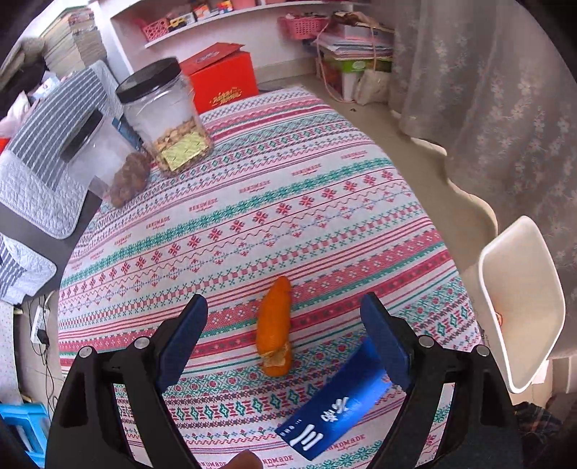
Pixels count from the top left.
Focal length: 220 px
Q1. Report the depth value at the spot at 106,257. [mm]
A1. Looking through the camera, the spot at 106,257 is about 257mm away.

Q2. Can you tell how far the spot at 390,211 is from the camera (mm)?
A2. The camera is separated from the spot at 390,211 by 231mm.

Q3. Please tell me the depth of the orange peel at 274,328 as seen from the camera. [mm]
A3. From the viewpoint of this photo, the orange peel at 274,328 is 173mm away.

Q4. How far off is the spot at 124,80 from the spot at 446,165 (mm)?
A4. Taking depth into account, the spot at 446,165 and the spot at 124,80 are 764mm apart.

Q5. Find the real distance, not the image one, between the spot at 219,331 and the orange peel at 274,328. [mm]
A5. The real-world distance between the spot at 219,331 and the orange peel at 274,328 is approximately 64mm.

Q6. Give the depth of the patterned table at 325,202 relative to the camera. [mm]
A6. The camera sees the patterned table at 325,202 at a depth of 248mm.

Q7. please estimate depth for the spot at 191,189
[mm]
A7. The spot at 191,189 sits 281mm from the camera.

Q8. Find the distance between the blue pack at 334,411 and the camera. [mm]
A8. Looking through the camera, the blue pack at 334,411 is about 112mm away.

